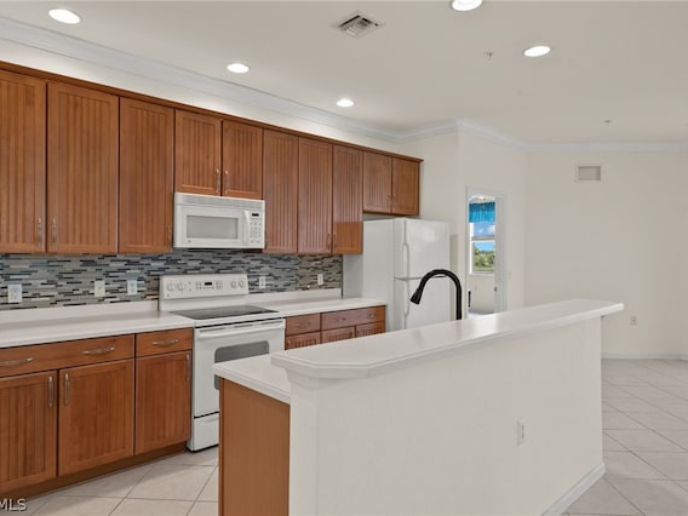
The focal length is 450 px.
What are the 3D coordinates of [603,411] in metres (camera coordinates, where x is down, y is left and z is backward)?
(1.32, -2.23, -3.95)

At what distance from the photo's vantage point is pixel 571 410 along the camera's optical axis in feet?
8.15

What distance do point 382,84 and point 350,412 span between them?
121 inches

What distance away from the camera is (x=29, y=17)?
262cm

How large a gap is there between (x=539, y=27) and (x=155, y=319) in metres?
3.05

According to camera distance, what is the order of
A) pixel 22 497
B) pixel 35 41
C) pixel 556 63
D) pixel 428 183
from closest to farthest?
pixel 22 497 < pixel 35 41 < pixel 556 63 < pixel 428 183

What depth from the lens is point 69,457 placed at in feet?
7.94

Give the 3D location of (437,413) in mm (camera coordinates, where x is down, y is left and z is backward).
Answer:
(546, -328, -1588)

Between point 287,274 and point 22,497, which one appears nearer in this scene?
point 22,497

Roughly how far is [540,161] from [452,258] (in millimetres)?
2220

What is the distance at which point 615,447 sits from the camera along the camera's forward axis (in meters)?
3.21

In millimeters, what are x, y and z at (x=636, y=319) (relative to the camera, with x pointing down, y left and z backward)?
(785, -3748, -5903)

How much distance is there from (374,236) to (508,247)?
2068 mm

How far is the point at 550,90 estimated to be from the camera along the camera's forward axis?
3854 millimetres

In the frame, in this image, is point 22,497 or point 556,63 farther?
point 556,63

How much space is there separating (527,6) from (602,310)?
174cm

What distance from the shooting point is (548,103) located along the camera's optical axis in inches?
166

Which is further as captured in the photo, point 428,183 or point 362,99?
point 428,183

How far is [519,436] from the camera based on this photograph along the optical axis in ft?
6.70

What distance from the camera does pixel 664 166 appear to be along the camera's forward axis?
5.83 metres

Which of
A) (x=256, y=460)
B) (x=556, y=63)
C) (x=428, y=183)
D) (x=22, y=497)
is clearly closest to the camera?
(x=256, y=460)

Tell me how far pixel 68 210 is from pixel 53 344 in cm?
82

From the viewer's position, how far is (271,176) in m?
3.72
